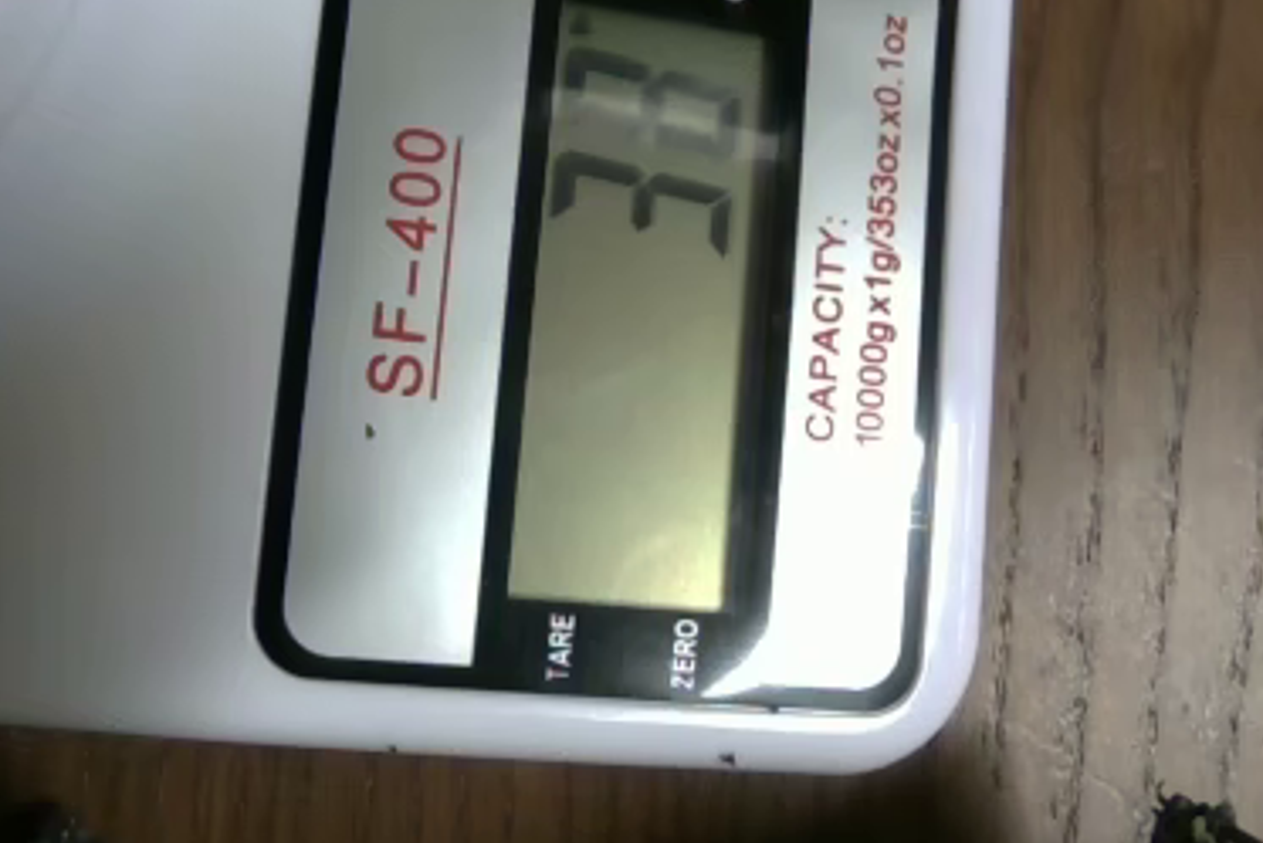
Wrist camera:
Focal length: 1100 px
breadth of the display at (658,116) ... 2 centimeters
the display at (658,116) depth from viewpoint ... 10 centimeters
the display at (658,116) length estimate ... 5 centimeters
